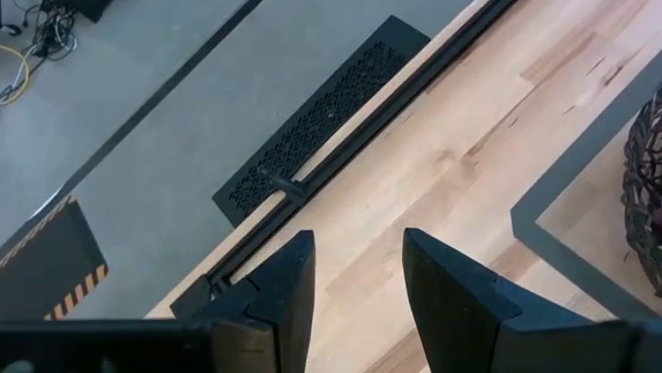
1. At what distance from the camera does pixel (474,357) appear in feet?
0.2 feet
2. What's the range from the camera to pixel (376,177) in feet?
1.5 feet
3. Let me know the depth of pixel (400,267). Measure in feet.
1.4 feet
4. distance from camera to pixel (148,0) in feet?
7.2 feet
